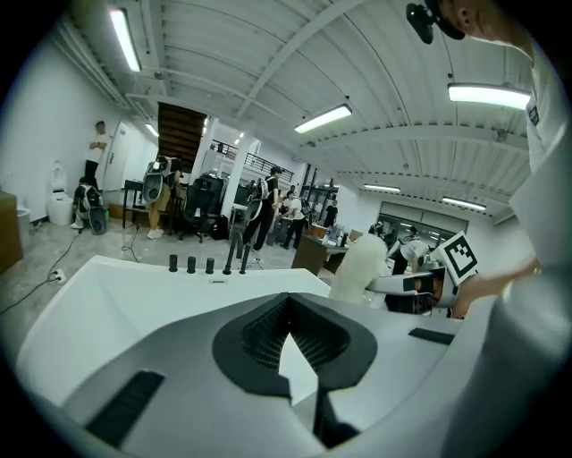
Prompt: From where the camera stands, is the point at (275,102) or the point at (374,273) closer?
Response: The point at (374,273).

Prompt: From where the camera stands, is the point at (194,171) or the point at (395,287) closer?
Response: The point at (395,287).

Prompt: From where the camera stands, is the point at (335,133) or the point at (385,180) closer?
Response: The point at (335,133).

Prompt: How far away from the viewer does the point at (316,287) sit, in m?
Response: 0.92 m.

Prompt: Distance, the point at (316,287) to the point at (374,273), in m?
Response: 0.81 m.

